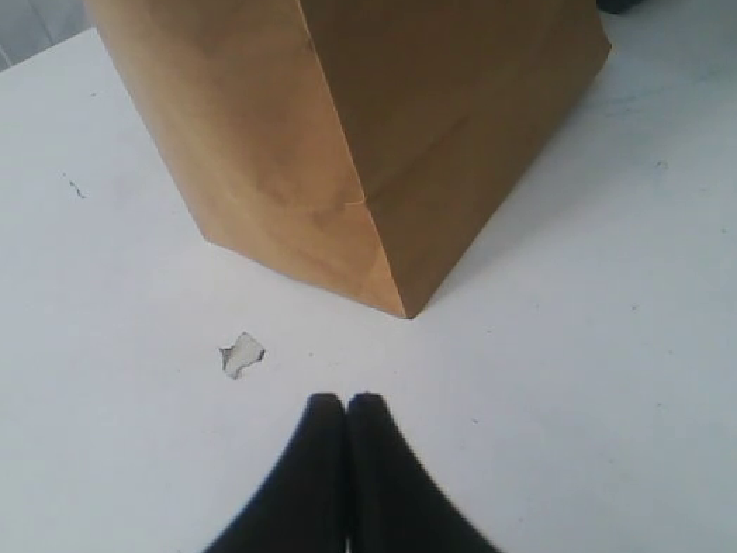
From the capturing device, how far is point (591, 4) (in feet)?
1.195

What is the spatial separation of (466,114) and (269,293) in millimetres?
127

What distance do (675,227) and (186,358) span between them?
0.228 meters

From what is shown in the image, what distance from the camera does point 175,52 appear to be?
0.837 ft

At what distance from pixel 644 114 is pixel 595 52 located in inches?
1.74

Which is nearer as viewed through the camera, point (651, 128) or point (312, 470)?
point (312, 470)

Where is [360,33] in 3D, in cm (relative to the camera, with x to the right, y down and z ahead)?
(-0.3, -8.2, 23.1)

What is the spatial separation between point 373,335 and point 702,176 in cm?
17.1

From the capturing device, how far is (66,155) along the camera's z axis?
0.485m

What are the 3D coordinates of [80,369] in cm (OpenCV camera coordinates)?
(-13.9, 4.5, 33.0)

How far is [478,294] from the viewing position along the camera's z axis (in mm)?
311

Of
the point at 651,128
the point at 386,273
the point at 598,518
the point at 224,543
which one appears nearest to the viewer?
the point at 224,543

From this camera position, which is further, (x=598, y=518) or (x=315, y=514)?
(x=598, y=518)

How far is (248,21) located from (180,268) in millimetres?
175

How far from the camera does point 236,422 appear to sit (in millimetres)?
289

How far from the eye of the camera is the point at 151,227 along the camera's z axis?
0.400 meters

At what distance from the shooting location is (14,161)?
0.496 metres

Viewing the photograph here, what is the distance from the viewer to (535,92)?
1.115ft

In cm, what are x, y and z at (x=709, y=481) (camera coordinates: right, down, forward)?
(11.0, 6.7, 23.4)

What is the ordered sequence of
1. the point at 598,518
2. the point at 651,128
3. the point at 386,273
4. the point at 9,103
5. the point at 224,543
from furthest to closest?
the point at 9,103 → the point at 651,128 → the point at 386,273 → the point at 598,518 → the point at 224,543

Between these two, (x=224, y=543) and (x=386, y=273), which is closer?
(x=224, y=543)

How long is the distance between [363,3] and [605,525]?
187 millimetres

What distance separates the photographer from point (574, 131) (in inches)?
14.84
